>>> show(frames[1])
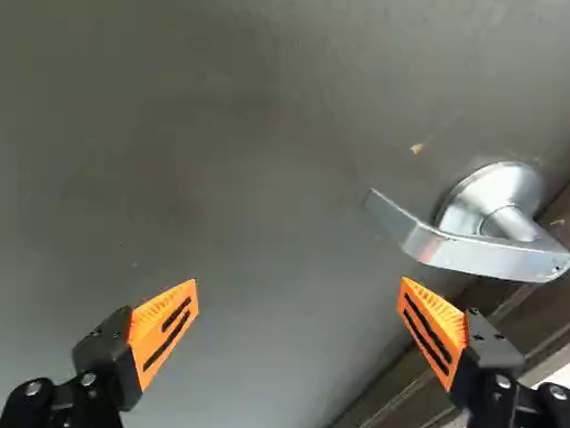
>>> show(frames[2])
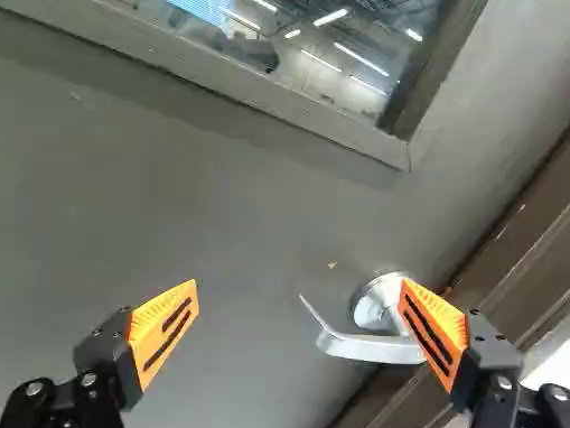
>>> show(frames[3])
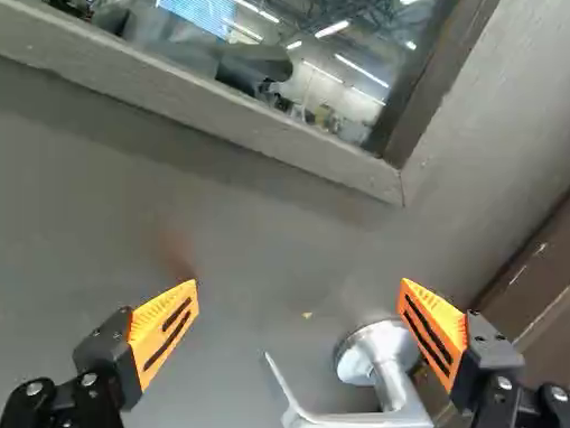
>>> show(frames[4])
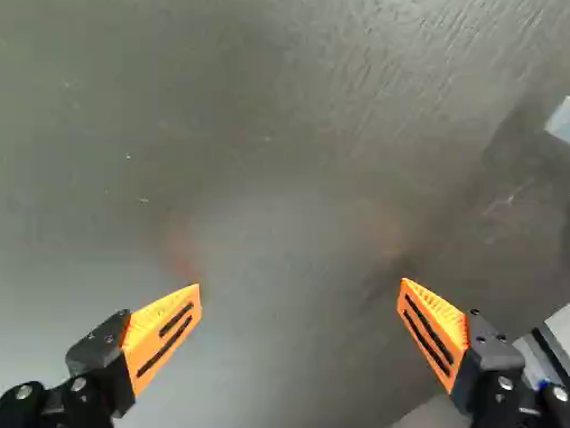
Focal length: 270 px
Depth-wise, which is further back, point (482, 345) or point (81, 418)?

point (482, 345)

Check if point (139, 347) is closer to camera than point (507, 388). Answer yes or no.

no

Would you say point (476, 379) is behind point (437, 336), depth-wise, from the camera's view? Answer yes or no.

no

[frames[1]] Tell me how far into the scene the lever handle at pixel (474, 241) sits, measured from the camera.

0.152 m

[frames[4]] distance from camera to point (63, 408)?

0.099 m

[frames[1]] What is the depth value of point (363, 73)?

0.158 m

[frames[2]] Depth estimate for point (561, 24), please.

0.200 m

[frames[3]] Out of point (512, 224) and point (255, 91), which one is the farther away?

point (512, 224)

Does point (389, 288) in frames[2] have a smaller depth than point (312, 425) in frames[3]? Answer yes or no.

no

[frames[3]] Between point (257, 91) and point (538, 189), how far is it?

0.220 m

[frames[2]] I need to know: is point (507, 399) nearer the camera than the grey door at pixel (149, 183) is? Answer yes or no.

yes

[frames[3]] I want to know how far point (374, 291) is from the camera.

0.210 m

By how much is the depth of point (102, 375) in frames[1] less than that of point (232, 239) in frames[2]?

0.127 m

